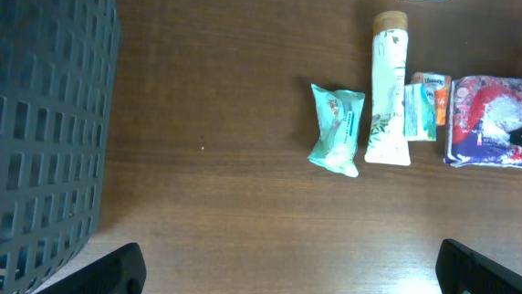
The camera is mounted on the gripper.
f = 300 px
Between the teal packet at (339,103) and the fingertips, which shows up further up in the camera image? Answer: the teal packet at (339,103)
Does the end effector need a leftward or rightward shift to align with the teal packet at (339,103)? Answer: right
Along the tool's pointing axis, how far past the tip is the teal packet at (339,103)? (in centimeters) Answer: 30.7
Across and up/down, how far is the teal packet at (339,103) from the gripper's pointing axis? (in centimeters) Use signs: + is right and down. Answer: 6.1, 4.1
